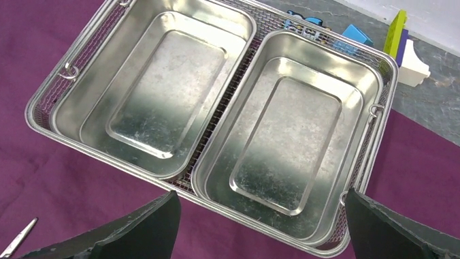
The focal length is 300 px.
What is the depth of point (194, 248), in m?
0.33
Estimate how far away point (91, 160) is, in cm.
34.8
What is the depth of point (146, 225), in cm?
10.8
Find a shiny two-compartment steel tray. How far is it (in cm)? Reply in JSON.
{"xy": [127, 123], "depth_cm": 36.2}
